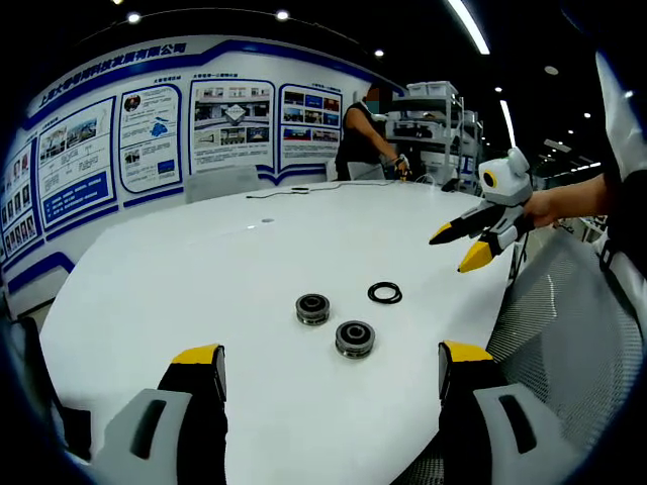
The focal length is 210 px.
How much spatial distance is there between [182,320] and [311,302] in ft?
0.599

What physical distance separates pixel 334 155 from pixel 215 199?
2.161 m

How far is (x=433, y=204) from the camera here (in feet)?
2.947

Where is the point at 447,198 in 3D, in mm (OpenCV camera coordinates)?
(700, -294, 1110)

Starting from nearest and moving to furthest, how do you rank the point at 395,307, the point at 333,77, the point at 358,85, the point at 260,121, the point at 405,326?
the point at 405,326, the point at 395,307, the point at 260,121, the point at 333,77, the point at 358,85

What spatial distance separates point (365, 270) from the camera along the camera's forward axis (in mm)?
369

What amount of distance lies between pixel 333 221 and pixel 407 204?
16.68 inches

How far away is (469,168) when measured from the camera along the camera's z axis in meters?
3.609

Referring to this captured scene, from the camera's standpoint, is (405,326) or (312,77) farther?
(312,77)

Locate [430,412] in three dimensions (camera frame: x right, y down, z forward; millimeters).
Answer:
(90, 147, 133)

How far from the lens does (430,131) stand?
2070 mm

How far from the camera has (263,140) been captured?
2.074 meters

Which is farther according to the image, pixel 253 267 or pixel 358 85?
pixel 358 85

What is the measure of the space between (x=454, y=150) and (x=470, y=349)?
3.097m

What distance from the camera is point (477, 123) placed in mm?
2453

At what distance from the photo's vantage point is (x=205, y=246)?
44.9cm

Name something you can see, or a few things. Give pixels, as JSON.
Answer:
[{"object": "person", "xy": [363, 141]}]

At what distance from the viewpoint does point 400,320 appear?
252mm
